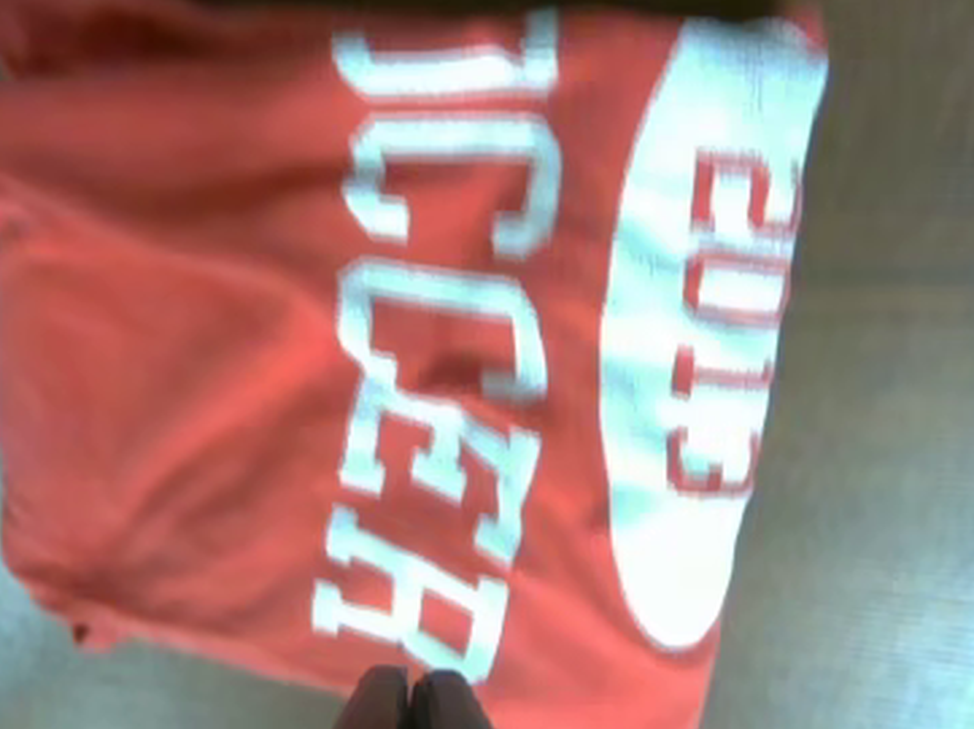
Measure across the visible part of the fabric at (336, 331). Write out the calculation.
Physical size ≈ 17.1 cm
Opposite edges: (277, 676), (391, 14)
Apparent size = √((391 − 277)² + (676 − 14)²) = 672 px
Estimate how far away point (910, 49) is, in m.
0.196
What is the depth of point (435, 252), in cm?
19.3
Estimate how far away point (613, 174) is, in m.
0.174
